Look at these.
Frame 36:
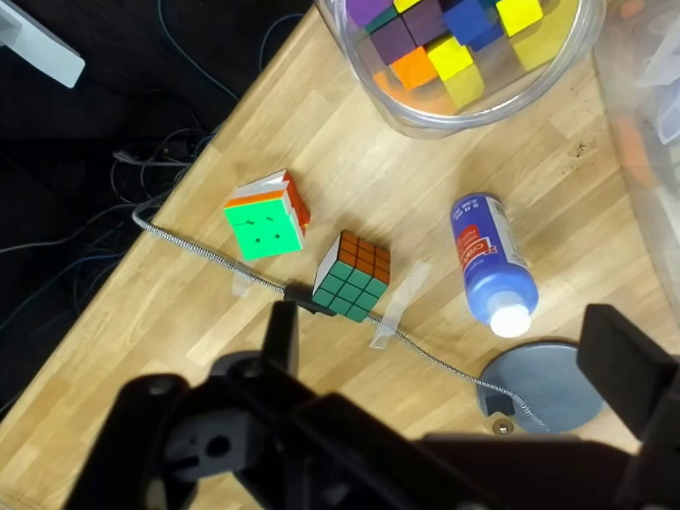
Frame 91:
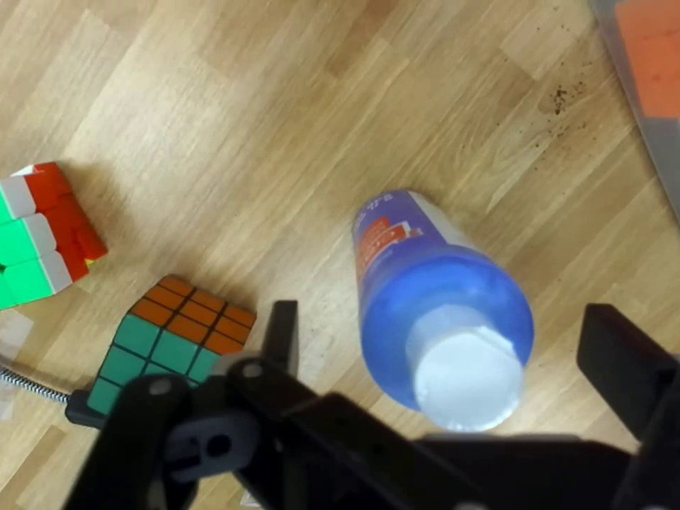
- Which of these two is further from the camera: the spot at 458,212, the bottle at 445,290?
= spot at 458,212
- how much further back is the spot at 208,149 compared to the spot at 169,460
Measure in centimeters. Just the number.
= 16.9
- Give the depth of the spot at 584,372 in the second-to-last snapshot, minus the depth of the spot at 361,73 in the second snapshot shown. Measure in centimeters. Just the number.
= -10.0
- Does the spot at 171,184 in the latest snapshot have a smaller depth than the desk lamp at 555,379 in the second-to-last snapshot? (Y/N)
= Y.
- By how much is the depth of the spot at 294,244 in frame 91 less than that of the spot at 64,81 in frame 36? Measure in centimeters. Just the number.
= 89.5
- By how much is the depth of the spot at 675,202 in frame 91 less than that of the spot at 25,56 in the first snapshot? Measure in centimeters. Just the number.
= 88.9
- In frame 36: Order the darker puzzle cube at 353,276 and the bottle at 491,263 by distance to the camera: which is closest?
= bottle
